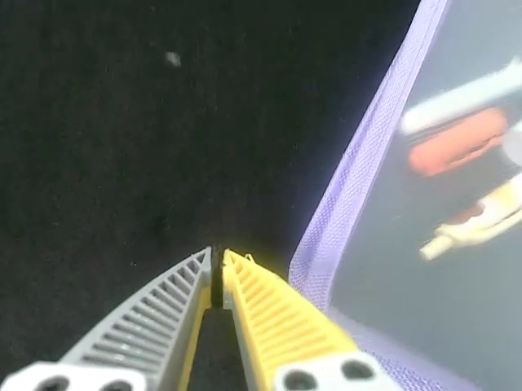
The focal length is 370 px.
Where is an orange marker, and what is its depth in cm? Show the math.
Position in the image: (456, 142)
Endpoints: (412, 169), (505, 119)
Apparent span = sqrt((505 - 412)^2 + (169 - 119)^2) = 106 px
True span ≈ 4.9 cm
Depth = focal length * true span / apparent span = 370 * 4.9 / 106 = 17.1 cm
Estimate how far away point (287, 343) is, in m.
0.088
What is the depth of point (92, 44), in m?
0.173
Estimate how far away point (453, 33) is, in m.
0.176
